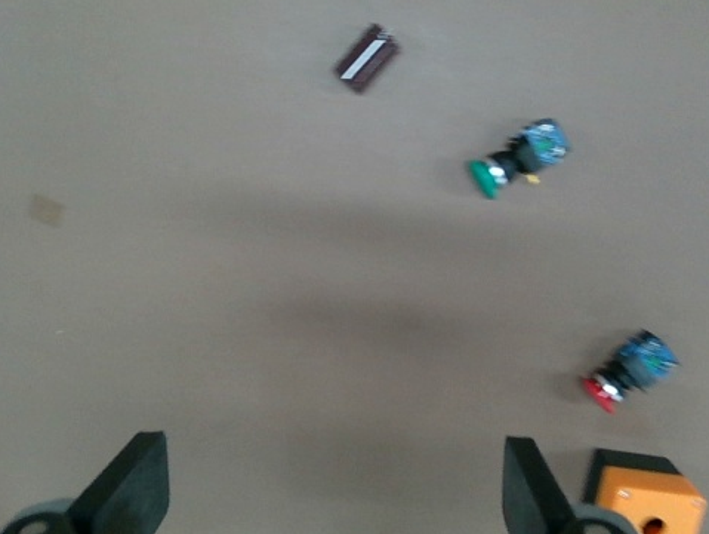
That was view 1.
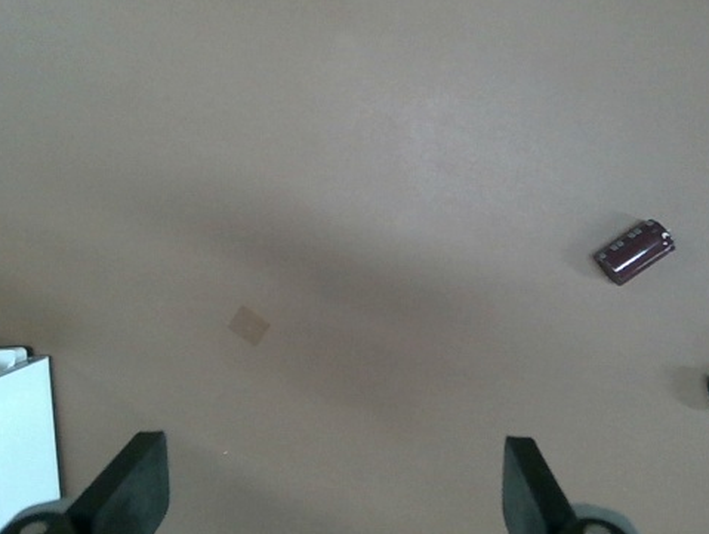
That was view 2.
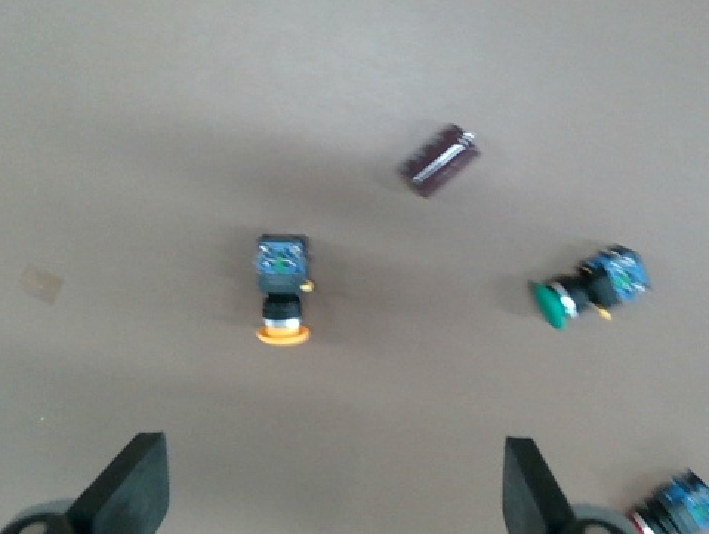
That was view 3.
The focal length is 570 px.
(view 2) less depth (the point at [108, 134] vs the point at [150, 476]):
the point at [150, 476]
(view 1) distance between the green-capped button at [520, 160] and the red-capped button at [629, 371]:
215 mm
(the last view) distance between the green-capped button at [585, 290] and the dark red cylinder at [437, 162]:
149 mm
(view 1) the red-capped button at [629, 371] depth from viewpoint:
506 mm
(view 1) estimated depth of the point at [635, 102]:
473 mm
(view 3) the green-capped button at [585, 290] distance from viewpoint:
424 mm
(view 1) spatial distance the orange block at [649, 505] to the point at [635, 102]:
351 mm
